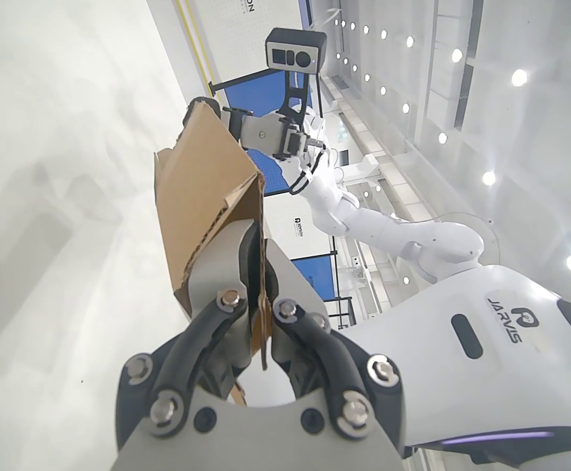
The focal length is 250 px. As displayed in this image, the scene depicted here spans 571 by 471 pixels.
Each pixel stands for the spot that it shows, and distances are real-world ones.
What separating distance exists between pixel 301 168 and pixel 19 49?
0.345 metres

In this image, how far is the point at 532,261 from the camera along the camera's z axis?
12.092 feet

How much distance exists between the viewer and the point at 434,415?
0.361 m

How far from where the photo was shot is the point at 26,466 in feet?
0.476

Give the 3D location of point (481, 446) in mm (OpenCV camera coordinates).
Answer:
(278, 295, 340)

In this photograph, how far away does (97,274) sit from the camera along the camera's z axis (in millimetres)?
255

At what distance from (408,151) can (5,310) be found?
21.677 ft

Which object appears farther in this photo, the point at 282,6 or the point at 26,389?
the point at 282,6

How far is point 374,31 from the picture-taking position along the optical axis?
19.009ft

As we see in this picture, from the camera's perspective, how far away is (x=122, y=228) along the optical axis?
1.011ft

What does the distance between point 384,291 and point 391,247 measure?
5.246 meters

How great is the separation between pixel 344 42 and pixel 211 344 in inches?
326.58

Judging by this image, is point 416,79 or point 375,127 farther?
point 375,127

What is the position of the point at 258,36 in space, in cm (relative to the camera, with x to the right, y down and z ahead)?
(-25.7, -196.3, 245.1)

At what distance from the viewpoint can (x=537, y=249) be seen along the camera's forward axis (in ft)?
11.734

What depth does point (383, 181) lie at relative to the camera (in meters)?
6.220

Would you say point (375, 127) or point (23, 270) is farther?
point (375, 127)
